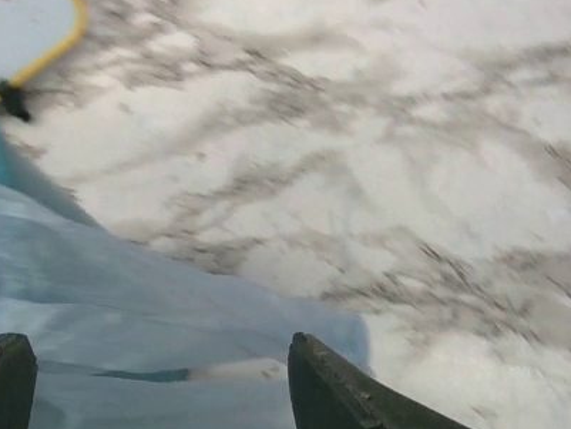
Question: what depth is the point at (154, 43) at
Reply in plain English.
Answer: Relative to the camera, the point at (154, 43) sits at a depth of 509 millimetres.

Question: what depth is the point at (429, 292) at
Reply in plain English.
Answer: Relative to the camera, the point at (429, 292) sits at a depth of 424 millimetres.

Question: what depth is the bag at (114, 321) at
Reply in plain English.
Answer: Relative to the camera, the bag at (114, 321) sits at a depth of 183 millimetres.

